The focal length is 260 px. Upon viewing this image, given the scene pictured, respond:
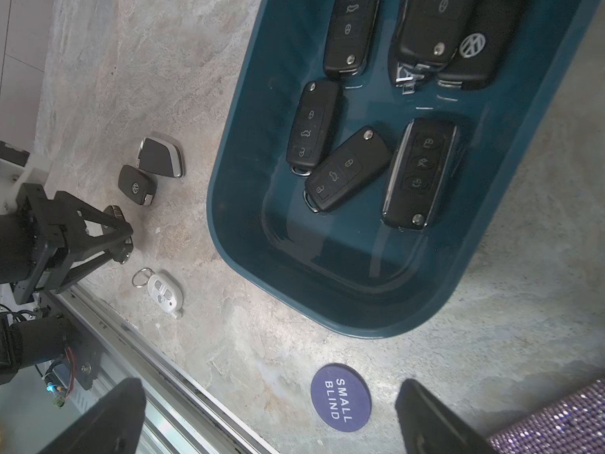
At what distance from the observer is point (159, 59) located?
0.33 meters

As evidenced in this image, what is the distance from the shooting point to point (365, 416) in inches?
8.18

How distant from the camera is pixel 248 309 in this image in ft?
0.84

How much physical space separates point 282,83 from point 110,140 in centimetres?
31.6

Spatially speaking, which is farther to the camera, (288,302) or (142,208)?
(142,208)

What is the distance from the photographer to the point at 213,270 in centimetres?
27.7

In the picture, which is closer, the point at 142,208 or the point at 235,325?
the point at 235,325

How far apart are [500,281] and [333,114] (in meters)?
0.16

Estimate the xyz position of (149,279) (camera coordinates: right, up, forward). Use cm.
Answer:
(-19.2, -6.1, 30.5)

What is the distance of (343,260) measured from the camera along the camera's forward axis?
21.9cm

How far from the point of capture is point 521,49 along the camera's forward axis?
17.8 cm

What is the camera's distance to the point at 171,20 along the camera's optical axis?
0.32 meters

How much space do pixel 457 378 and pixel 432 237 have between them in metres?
0.09

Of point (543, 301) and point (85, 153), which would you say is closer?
point (543, 301)

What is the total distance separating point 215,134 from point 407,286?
236 millimetres

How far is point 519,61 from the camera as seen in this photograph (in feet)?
0.58

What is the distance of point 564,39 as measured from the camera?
4.82 inches

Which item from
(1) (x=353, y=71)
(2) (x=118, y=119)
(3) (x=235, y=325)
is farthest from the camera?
(2) (x=118, y=119)

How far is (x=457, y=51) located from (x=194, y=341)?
1.082 ft

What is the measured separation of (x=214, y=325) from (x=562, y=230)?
0.28 meters

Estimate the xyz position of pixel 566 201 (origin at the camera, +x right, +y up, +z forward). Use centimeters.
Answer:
(15.0, 1.3, 17.4)

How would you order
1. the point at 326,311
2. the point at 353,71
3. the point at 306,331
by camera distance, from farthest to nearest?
the point at 306,331
the point at 353,71
the point at 326,311

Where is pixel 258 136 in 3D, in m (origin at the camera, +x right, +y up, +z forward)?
(-0.038, 0.069, 0.217)
